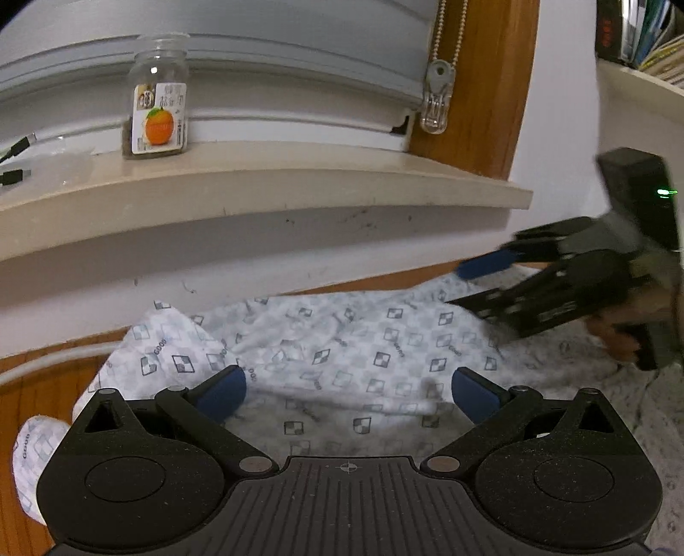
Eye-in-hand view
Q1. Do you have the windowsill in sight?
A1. Yep

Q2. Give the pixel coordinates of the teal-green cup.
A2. Teal-green cup not visible

